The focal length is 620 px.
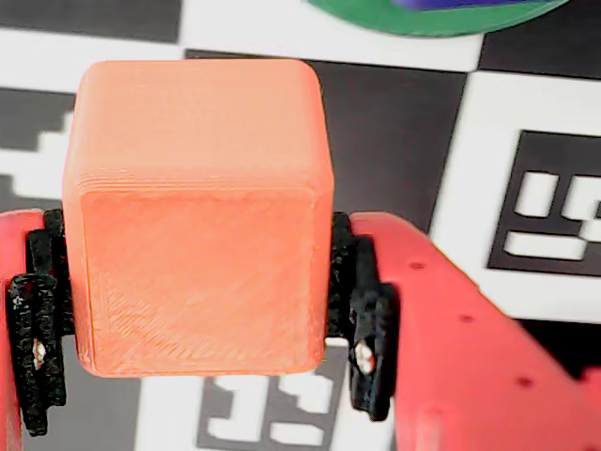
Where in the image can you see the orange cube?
(198, 216)

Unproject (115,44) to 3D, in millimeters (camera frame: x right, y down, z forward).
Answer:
(-42, -36, 122)

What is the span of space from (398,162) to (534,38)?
0.038 m

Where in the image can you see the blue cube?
(470, 1)

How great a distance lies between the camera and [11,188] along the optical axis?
13.5 centimetres

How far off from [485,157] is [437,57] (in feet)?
0.082

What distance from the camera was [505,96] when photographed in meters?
0.129

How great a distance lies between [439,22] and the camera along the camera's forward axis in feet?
0.397

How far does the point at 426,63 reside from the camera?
4.95 inches

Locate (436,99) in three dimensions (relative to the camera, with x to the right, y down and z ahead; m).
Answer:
(0.024, -0.026, 0.129)

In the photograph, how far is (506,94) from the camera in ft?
0.423

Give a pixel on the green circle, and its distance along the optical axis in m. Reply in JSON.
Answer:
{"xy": [422, 19], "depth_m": 0.121}

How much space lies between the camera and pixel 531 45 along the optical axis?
125 mm

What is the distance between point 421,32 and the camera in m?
0.122

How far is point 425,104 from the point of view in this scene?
13.0 cm

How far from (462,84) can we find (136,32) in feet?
0.222

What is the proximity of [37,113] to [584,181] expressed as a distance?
4.82 inches
